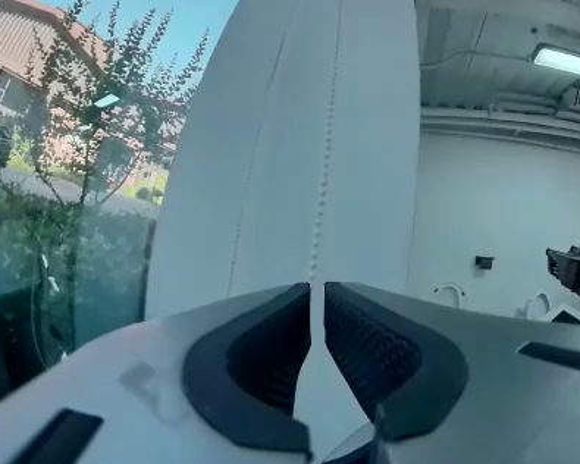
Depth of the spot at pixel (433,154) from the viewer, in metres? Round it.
Around 2.3 m
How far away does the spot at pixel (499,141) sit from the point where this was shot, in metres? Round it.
Around 1.9 m
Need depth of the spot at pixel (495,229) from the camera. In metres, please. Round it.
Around 2.0 m
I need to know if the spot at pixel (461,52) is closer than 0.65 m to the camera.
No
